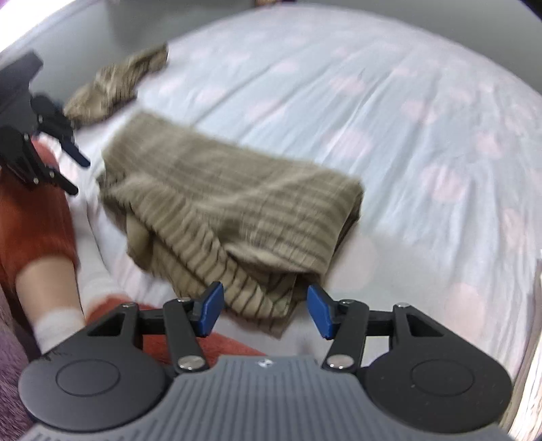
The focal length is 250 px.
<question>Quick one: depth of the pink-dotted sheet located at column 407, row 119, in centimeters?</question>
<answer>33.0 cm.</answer>
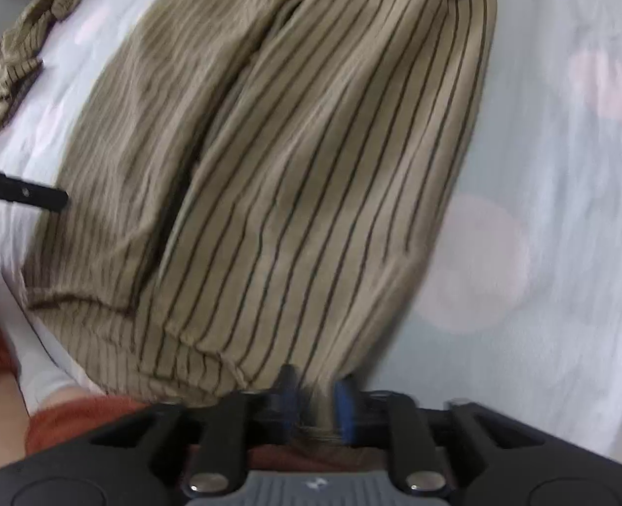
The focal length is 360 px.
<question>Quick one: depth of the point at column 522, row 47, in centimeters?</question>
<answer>20.2 cm.</answer>
